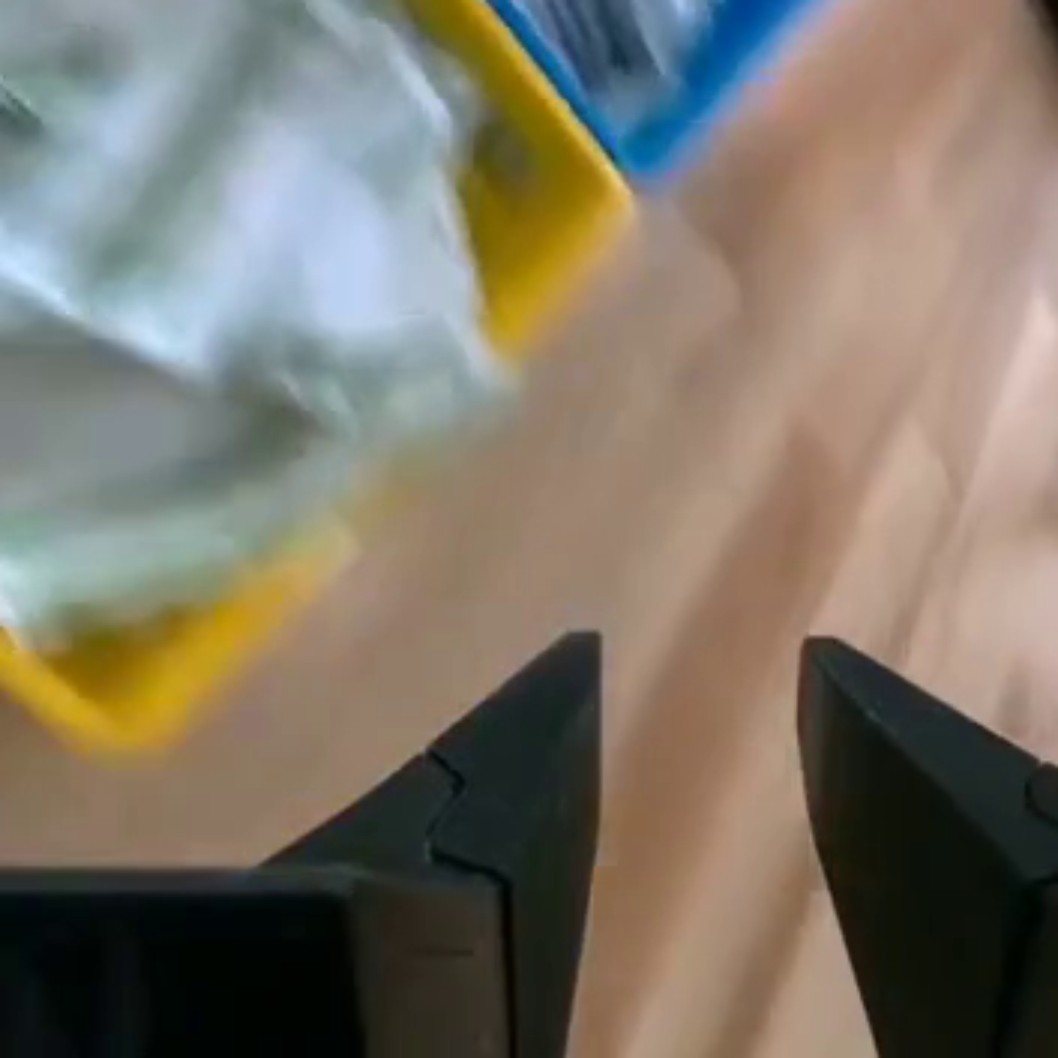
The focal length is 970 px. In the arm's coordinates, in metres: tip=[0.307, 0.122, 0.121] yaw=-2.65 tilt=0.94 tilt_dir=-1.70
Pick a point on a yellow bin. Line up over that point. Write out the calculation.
Yellow bin: pixel (79, 310)
Spot straight below the gripper: (303, 789)
Gap right in the image: about -0.065 m
Gap up in the image: about 0.057 m
Image right, in the arm's axes = (cos(yaw), sin(yaw)) = (cos(-2.65), sin(-2.65)) = (-0.882, -0.472)
Image up, in the arm's axes = (-sin(yaw), cos(yaw)) = (0.472, -0.882)
Move = gap right * image right + gap up * image up = -0.065 * (-0.882, -0.472) + 0.057 * (0.472, -0.882) = (0.084, -0.020) m
New position = tip + move = (0.307, 0.122) + (0.084, -0.020) = (0.391, 0.102) m
Length of the move = sqrt(0.084^2 + (-0.020)^2) = 0.086 m
Lined up before moving (within 0.02 m)? 0.086 >= 0.02, so no
